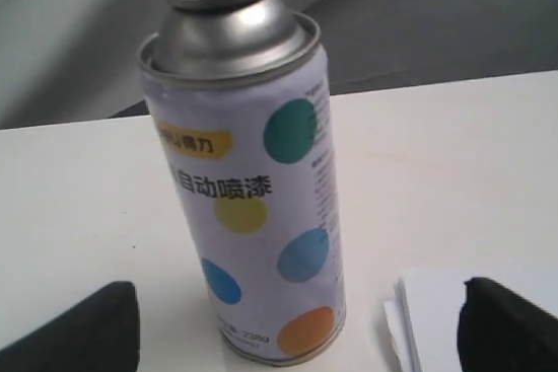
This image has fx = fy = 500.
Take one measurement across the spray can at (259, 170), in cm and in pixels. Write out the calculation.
Physical span ≈ 5.4 cm
Opposite edges: (173, 177), (333, 164)
Span in the image = sqrt((333 - 173)^2 + (177 - 164)^2) = 161 px
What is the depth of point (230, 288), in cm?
18.5
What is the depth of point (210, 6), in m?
0.133
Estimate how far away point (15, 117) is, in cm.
65.1
